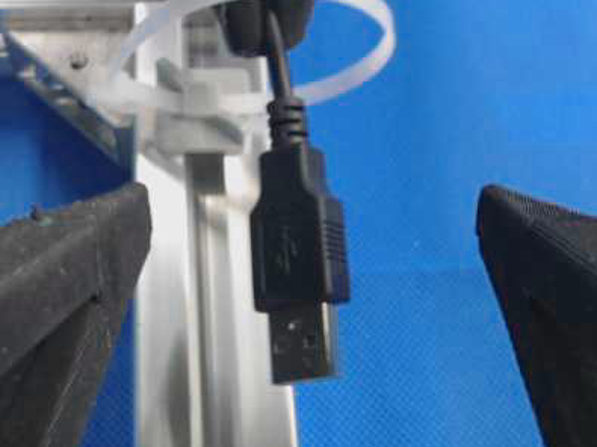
Question: Which is closer to where the photo was taken from, the stiff plug located at (296,254) or the spot at (27,24)?
A. the stiff plug located at (296,254)
B. the spot at (27,24)
Answer: A

Question: What's the extra depth of the spot at (387,435) beyond the spot at (238,3)?
A. 0.9 centimeters
B. 8.2 centimeters
C. 1.8 centimeters
D. 3.9 centimeters
Answer: D

Question: Estimate the distance from the camera to the spot at (582,55).
A. 26.2 centimeters
B. 70.8 centimeters
C. 15.9 centimeters
D. 43.1 centimeters
Answer: A

Question: Tell me if the spot at (451,437) is farther away than the spot at (73,354).
A. Yes
B. No
Answer: A

